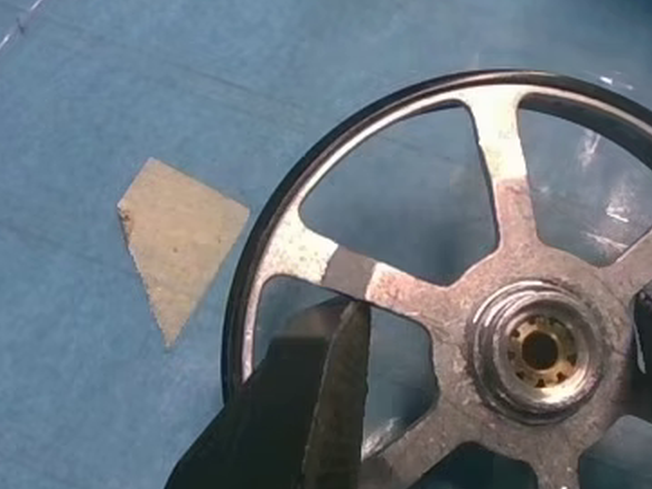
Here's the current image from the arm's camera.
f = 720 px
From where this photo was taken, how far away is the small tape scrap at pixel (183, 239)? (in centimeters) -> Around 14.4 centimeters
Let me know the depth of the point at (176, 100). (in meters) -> Around 0.158 meters
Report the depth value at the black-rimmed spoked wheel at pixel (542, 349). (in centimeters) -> Around 9.6 centimeters
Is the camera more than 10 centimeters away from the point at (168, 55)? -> Yes
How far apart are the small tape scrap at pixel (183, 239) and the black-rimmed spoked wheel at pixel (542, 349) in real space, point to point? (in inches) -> Around 3.0 inches
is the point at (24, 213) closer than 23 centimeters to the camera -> Yes
